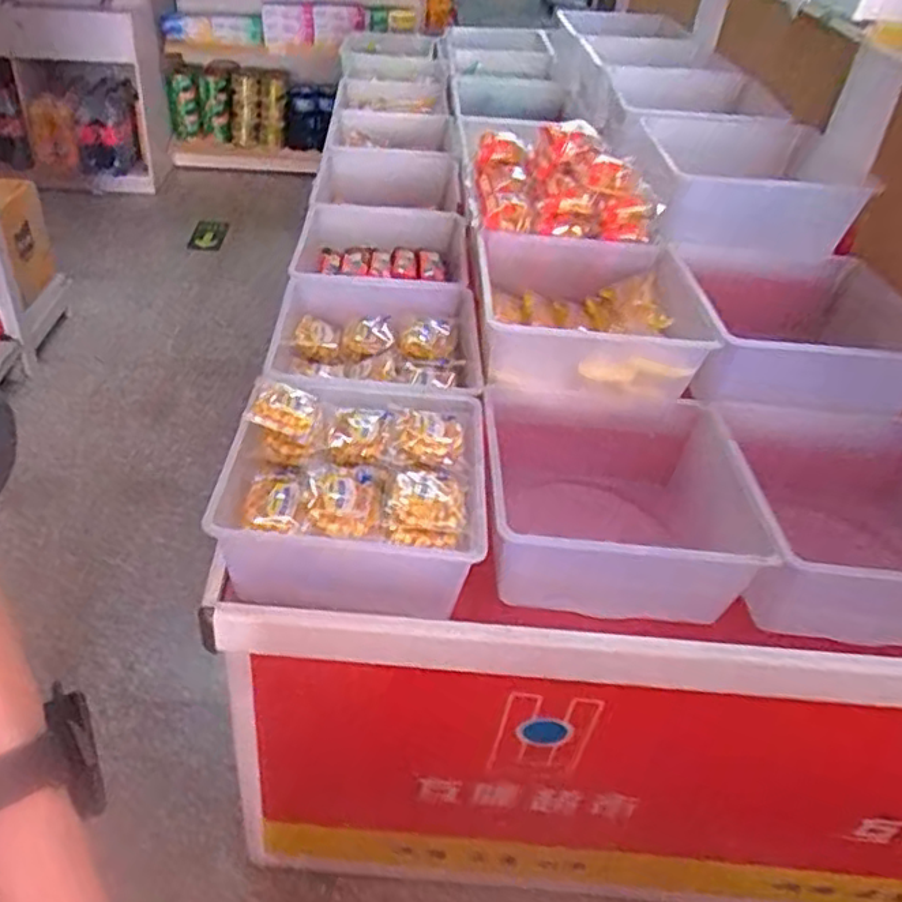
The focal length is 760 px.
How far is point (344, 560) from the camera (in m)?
0.852
